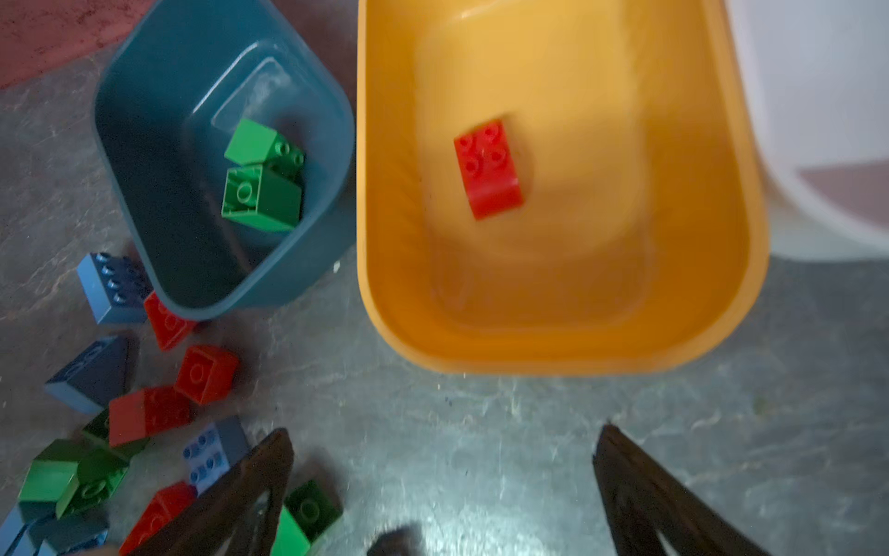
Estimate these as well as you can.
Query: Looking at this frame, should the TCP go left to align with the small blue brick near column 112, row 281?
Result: yes
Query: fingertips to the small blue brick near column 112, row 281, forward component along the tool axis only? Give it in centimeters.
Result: 17.9 centimeters
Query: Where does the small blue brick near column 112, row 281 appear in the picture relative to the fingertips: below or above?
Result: above
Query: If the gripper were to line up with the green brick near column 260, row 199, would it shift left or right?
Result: left
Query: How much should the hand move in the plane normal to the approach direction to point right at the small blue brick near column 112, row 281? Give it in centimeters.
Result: left 28.0 centimeters, then down 4.2 centimeters
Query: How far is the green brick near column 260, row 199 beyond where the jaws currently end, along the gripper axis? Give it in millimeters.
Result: 147 millimeters
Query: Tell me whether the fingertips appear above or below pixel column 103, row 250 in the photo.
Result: below
